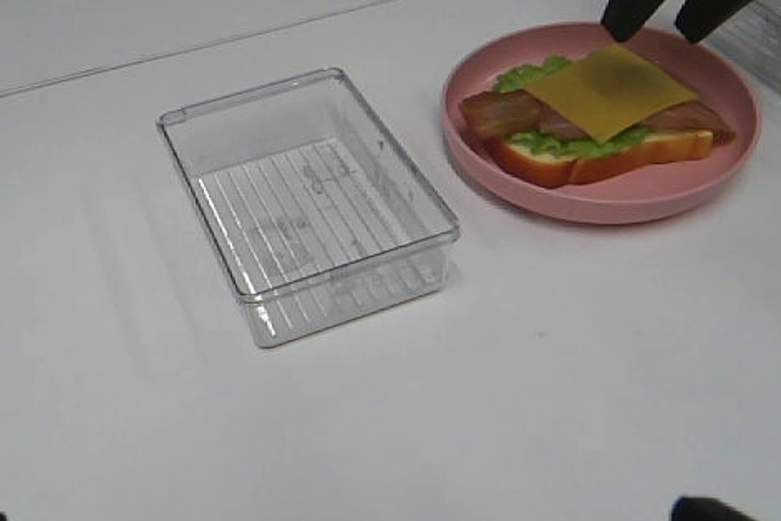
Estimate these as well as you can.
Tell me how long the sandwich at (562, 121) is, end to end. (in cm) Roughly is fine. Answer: 15 cm.
